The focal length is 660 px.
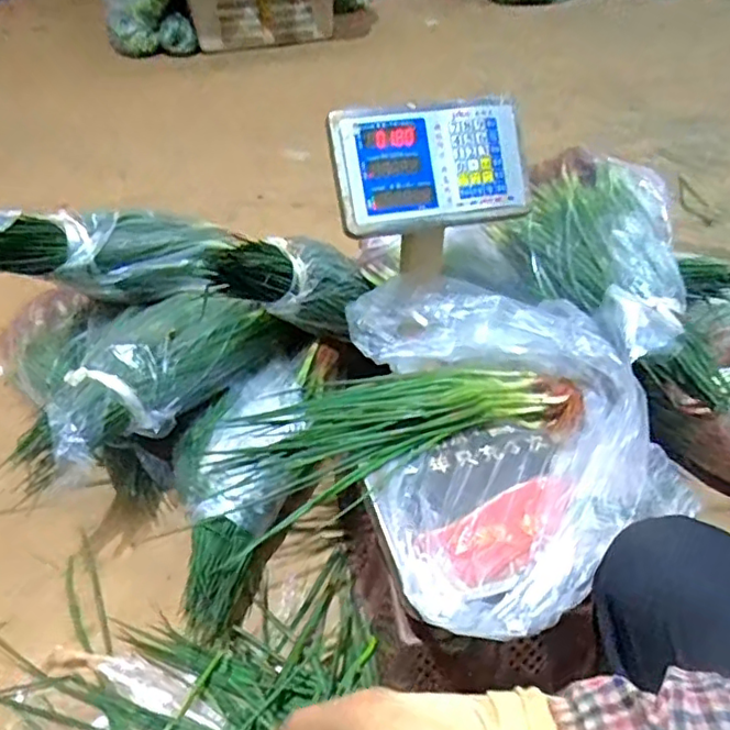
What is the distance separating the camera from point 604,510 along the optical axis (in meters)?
0.614

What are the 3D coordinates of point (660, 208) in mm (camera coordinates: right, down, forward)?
(449, -238, 1001)

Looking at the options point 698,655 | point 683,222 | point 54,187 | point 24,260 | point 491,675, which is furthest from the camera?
point 54,187

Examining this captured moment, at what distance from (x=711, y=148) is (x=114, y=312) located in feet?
5.486

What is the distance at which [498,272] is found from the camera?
1.016m

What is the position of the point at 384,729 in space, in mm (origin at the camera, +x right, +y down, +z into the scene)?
(10, 184, 335)

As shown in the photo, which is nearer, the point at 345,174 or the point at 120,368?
the point at 345,174

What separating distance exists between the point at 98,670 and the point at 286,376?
457mm

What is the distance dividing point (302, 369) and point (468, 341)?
1.000 ft

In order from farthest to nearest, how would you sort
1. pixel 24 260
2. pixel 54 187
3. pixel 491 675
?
pixel 54 187 > pixel 24 260 > pixel 491 675

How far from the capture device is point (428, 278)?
0.905 meters

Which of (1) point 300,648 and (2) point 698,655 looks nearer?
(2) point 698,655

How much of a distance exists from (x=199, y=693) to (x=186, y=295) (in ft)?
2.068

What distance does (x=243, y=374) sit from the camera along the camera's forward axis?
1.041 meters

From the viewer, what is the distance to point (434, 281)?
90.5cm

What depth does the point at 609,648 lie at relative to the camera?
1.575 ft

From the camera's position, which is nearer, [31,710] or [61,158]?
[31,710]

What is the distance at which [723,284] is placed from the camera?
3.151 feet

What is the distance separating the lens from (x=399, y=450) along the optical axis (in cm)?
77.8

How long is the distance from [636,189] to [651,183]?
6.9cm

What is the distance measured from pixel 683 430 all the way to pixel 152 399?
76.6 centimetres

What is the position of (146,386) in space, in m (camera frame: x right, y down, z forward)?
(-0.304, 0.030, 0.927)

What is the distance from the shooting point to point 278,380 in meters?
1.014
